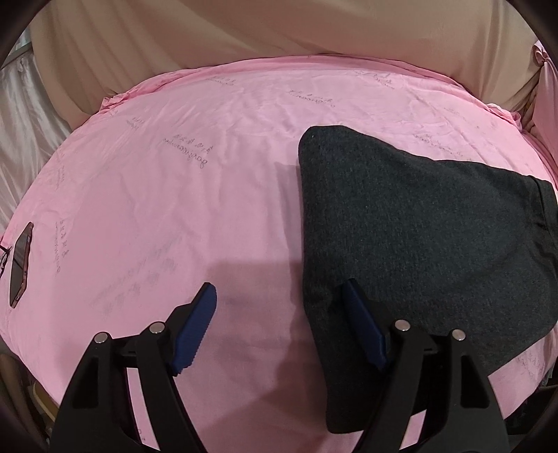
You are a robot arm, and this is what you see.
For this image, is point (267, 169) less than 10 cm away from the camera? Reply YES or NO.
NO
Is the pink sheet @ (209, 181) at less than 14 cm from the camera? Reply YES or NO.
NO
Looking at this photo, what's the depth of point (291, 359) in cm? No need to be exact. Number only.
10
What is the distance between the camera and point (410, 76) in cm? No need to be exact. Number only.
36
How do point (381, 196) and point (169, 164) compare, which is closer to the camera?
point (381, 196)
